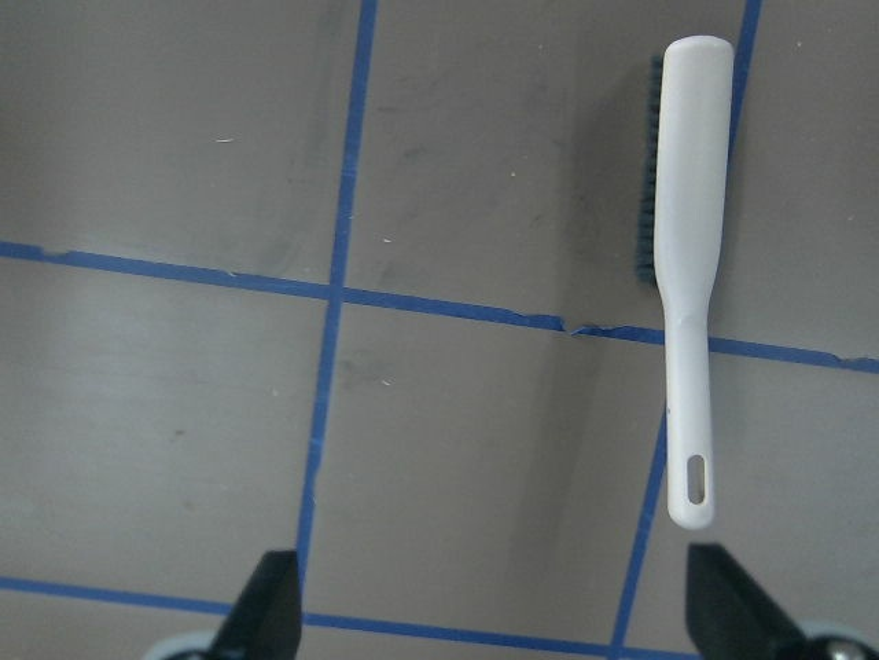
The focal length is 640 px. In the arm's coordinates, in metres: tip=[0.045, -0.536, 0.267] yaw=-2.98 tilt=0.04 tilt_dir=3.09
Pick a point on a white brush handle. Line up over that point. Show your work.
White brush handle: at (697, 65)
Where the gripper would land: (448, 372)
Gap right in the picture ≈ 0.144 m
Gap up in the picture ≈ 0.183 m
Picture right, in the arm's axes = (cos(yaw), sin(yaw)) = (cos(-2.98), sin(-2.98)) = (-0.987, -0.161)
Picture up, in the arm's axes = (-sin(yaw), cos(yaw)) = (0.161, -0.987)
Move = gap right × picture right + gap up × picture up = 0.144 × (-0.987, -0.161) + 0.183 × (0.161, -0.987) = (-0.113, -0.204) m
Target = tip + move = (0.045, -0.536) + (-0.113, -0.204) = (-0.068, -0.740) m
Length of the move = √((-0.113)² + (-0.204)²) = 0.233 m
Lined up before the move (within 0.02 m)? 0.233 ≥ 0.02, so no
